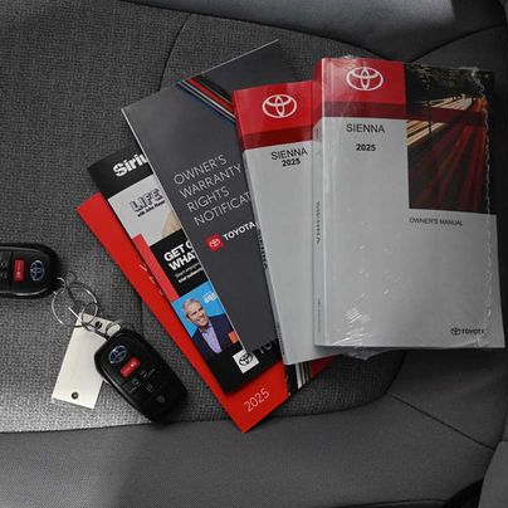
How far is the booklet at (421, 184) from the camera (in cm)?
40.9
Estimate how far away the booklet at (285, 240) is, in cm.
42.2
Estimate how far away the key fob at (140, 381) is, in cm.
40.5
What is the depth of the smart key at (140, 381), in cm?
40.5
